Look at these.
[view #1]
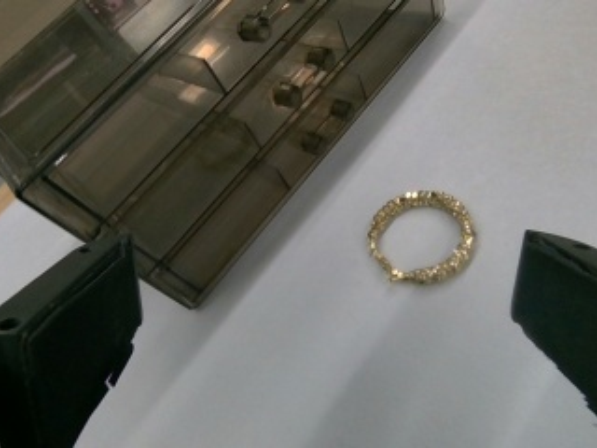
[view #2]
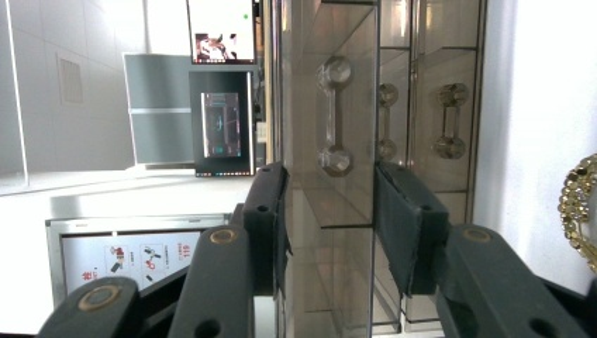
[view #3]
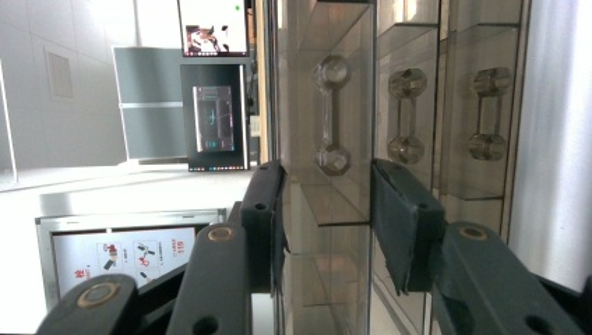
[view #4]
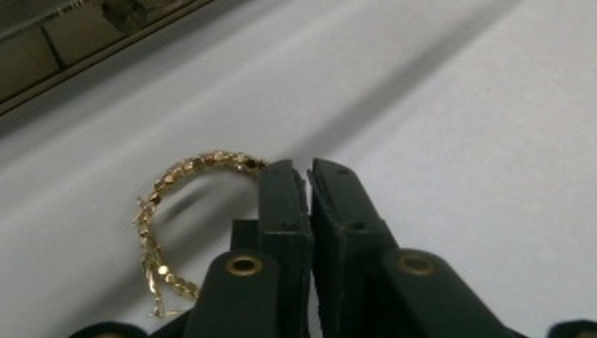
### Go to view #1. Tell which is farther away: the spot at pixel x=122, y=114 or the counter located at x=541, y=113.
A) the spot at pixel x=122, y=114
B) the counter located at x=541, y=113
B)

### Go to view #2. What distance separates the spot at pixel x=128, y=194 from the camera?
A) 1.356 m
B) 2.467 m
A)

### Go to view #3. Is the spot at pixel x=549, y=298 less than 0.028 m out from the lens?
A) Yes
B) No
B)

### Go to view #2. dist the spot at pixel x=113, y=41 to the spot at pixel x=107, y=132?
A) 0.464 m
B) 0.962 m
B)

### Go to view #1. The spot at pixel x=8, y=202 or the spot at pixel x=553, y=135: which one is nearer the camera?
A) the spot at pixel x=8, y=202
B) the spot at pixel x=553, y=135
B)

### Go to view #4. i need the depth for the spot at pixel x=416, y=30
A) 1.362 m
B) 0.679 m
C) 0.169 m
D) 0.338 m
C)

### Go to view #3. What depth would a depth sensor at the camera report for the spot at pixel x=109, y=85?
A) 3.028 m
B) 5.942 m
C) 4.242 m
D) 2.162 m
A)

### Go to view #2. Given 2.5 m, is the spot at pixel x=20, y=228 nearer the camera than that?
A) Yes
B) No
A)

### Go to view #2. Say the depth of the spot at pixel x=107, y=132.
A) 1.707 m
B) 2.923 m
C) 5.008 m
B)

